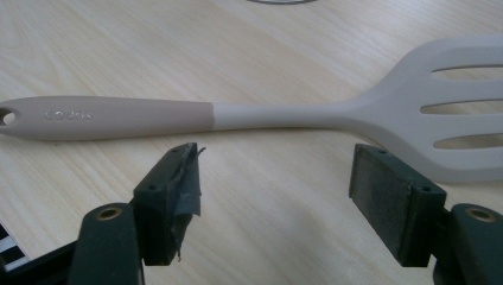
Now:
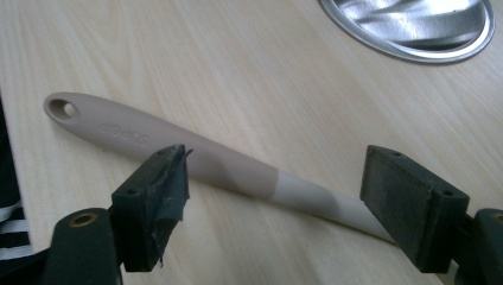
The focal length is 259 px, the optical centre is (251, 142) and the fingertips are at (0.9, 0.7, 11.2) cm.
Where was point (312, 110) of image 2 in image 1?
[229, 59]
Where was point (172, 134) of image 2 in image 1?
[111, 105]
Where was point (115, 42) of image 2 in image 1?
[34, 58]
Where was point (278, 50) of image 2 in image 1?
[185, 25]
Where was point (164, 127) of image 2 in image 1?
[99, 101]
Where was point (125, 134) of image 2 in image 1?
[70, 116]
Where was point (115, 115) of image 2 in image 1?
[54, 105]
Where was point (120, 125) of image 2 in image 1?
[62, 109]
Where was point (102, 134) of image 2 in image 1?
[48, 125]
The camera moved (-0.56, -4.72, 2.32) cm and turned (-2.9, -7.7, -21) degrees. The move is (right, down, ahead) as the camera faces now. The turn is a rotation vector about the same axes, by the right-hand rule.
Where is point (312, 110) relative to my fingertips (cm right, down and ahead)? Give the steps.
Same point in image 1: (229, 59)
Lens distortion: small
With the camera's turn undone = (229, 59) rotated by (2.9, 7.7, 21) degrees = (297, 48)
Disparity in y = 48 - 110 = -62 px
Pixels from centre = 48 - 142 = -94 px
Depth = (focal length × move down - pixels from centre × move ahead) / disparity = (259 × (-4.72) - (-94) × 2.32) / (-62) = (-1222.48 - (-218.08)) / (-62) = -1004.4 / (-62) = 16.2 cm
Right of the camera = (x - centre x) × depth / focal length = (312 - 251) × 16.2 / 259 = 3.8 cm
Down from the camera = (y - centre y) × depth / focal length = (110 - 142) × 16.2 / 259 = -2.0 cm
From the fingertips = (right, down, depth) - fingertips = (3.8, -2.0, 16.2) - (0.9, 0.7, 11.2) = (2.9, -2.7, 5.0) cm
Between the fingers? no
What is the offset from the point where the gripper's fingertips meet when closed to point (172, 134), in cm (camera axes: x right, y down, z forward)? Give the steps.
Same point in image 1: (111, 105)
Lens distortion: small
With the camera's turn undone = (111, 105) rotated by (2.9, 7.7, 21) degrees = (174, 55)
Disparity in y = 55 - 134 = -79 px
Pixels from centre = 55 - 142 = -87 px
Depth = (focal length × move down - pixels from centre × move ahead) / disparity = (259 × (-4.72) - (-87) × 2.32) / (-79) = (-1222.48 - (-201.84)) / (-79) = -1020.64 / (-79) = 12.9 cm
Right of the camera = (x - centre x) × depth / focal length = (172 - 251) × 12.9 / 259 = -3.9 cm
Down from the camera = (y - centre y) × depth / focal length = (134 - 142) × 12.9 / 259 = -0.4 cm
From the fingertips = (right, down, depth) - fingertips = (-3.9, -0.4, 12.9) - (0.9, 0.7, 11.2) = (-4.8, -1.1, 1.7) cm
Between the fingers? no
